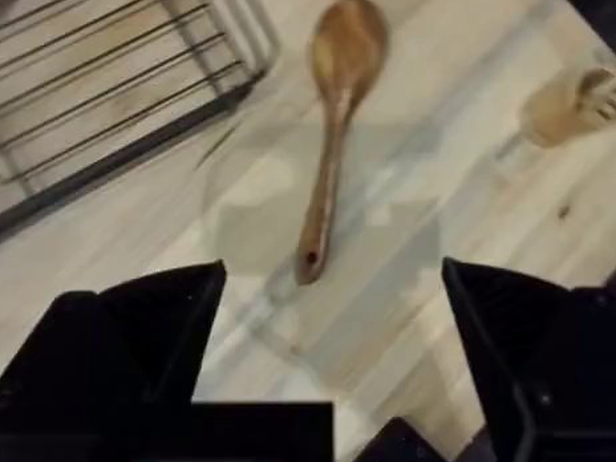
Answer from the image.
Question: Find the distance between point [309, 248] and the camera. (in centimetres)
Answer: approx. 41.3 cm

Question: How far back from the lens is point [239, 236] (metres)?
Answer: approx. 0.420 m

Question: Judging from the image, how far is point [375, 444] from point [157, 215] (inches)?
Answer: approx. 10.6 in

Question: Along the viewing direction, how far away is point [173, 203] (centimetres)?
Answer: approx. 41.4 cm

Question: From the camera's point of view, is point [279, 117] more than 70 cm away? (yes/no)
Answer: no

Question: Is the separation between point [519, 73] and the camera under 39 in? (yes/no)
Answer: yes

